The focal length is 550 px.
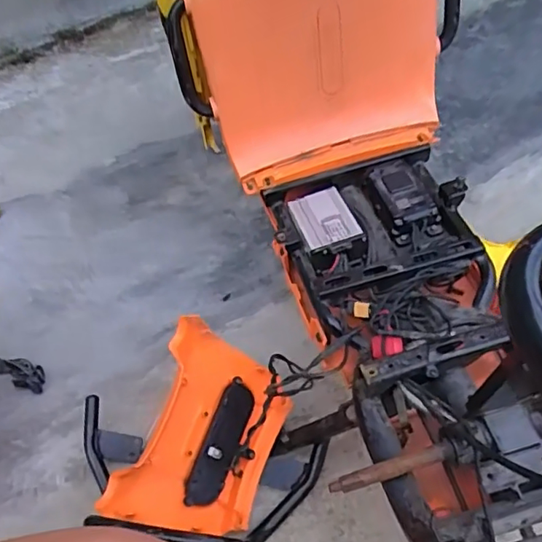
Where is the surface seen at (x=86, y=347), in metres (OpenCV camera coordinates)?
(-0.292, 0.122, 0.840)

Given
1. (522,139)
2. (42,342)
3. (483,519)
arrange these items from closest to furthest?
(483,519), (42,342), (522,139)

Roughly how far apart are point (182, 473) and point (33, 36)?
3.476 ft

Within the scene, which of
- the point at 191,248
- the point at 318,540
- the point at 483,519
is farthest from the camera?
the point at 191,248

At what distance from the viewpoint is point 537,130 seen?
110.4 cm

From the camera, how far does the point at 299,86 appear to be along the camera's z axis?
112.5 cm

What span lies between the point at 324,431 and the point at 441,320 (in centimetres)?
19.9

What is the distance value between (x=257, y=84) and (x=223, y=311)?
0.518 m

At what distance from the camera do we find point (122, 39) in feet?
4.228

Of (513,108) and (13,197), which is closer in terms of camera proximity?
(13,197)

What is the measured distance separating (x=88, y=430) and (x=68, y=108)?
744 millimetres

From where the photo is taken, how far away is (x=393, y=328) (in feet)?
1.891

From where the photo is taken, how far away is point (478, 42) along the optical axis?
4.248ft

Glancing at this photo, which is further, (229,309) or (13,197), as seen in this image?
(13,197)

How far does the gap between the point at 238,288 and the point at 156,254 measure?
6.27 inches

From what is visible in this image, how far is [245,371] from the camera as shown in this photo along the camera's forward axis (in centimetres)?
70.6

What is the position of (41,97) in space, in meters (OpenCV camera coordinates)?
(-0.508, -0.381, 1.204)

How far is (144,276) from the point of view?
91.2 centimetres

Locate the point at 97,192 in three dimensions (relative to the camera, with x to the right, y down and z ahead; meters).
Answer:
(-0.327, -0.146, 1.017)

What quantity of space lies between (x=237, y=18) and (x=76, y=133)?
0.428 meters

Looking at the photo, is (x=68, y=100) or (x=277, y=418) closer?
(x=277, y=418)

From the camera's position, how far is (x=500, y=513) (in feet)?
1.489

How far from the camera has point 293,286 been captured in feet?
2.390
